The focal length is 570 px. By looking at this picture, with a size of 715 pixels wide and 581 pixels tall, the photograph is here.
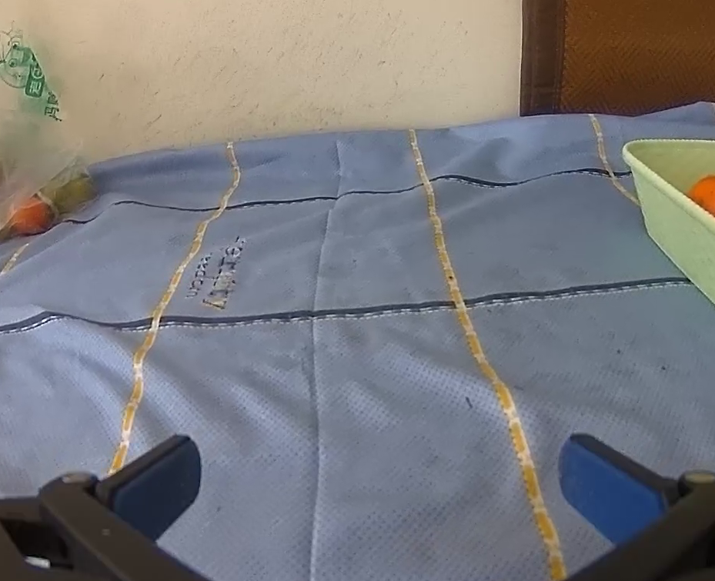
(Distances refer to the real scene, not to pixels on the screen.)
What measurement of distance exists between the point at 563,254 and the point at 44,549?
299 millimetres

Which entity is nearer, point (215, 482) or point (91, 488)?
point (91, 488)

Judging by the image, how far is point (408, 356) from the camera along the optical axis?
0.249 metres

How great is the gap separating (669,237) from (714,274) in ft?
0.166

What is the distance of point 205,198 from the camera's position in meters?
0.444

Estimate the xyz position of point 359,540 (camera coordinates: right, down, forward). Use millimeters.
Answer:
(0, 80, 173)

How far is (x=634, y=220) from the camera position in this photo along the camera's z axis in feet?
1.149

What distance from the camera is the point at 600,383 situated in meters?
0.222

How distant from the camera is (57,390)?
24.6 cm

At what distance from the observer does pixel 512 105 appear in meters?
0.487

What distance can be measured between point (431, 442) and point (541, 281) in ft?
0.419

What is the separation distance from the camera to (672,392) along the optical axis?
0.212 m

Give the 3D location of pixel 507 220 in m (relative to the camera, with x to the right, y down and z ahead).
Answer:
(0.096, -0.045, 0.357)

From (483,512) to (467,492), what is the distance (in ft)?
0.034

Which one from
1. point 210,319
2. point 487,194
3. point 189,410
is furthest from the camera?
point 487,194

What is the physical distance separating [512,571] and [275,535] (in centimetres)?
7.7

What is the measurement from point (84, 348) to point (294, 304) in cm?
11.2

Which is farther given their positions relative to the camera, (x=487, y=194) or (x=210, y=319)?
(x=487, y=194)

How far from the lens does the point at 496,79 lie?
47.4 cm

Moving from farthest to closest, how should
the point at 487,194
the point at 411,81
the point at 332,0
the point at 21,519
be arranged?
the point at 411,81 → the point at 332,0 → the point at 487,194 → the point at 21,519

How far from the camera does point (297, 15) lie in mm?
442

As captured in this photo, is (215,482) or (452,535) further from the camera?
(215,482)

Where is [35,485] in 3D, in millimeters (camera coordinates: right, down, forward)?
(-131, 77, 195)
